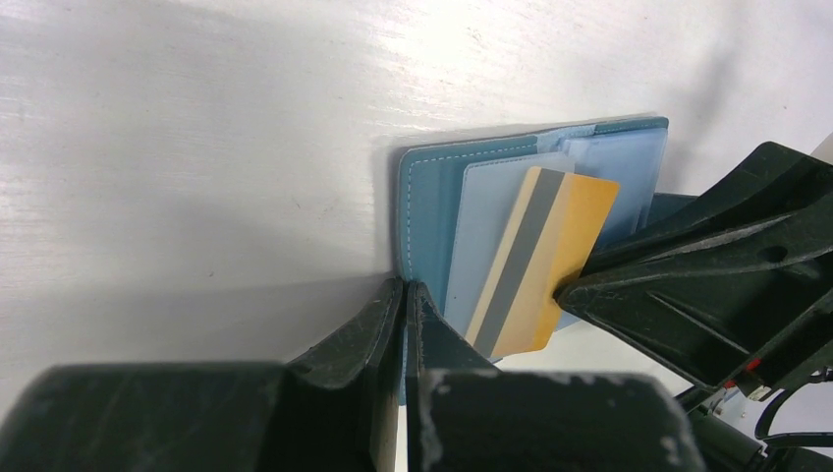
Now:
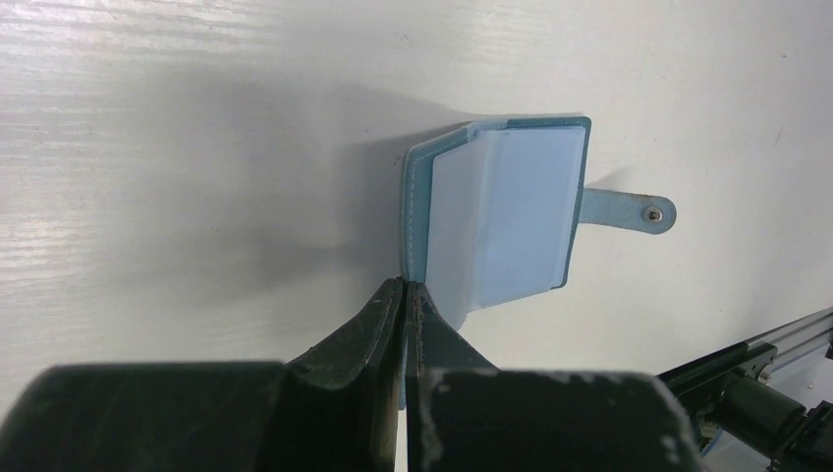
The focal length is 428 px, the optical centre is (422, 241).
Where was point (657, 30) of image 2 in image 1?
[702, 66]
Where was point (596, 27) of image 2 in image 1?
[656, 54]
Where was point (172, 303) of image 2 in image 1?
hidden
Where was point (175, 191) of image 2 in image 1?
[155, 217]
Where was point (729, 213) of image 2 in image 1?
hidden
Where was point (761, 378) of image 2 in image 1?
[716, 413]
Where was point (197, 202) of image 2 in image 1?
[187, 233]
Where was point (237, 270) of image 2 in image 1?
[231, 329]
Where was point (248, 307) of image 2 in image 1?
hidden
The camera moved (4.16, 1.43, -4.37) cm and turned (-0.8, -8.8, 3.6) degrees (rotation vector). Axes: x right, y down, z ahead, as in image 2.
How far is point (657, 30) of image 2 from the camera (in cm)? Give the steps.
Same point in image 1: (702, 66)
Lens distortion: small
With the camera's turn undone = (702, 66) rotated by (0.8, 8.8, -3.6) degrees = (796, 15)
Disparity in x = 796 − 657 = 139 px
Pixels from centre = 796 − 422 = 374 px
Depth = (focal length × move right − pixels from centre × move ahead) ÷ disparity = (428 × 4.16 − 374 × (-4.37)) ÷ 139 = (1780.48 − (-1634.38)) ÷ 139 = 3414.86 ÷ 139 = 24.6 cm
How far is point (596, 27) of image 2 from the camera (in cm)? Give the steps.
Same point in image 1: (656, 54)
Lens distortion: small
With the camera's turn undone = (656, 54) rotated by (0.8, 8.8, -3.6) degrees = (738, 9)
Disparity in x = 738 − 596 = 142 px
Pixels from centre = 738 − 422 = 316 px
Depth = (focal length × move right − pixels from centre × move ahead) ÷ disparity = (428 × 4.16 − 316 × (-4.37)) ÷ 142 = (1780.48 − (-1380.92)) ÷ 142 = 3161.4 ÷ 142 = 22.3 cm
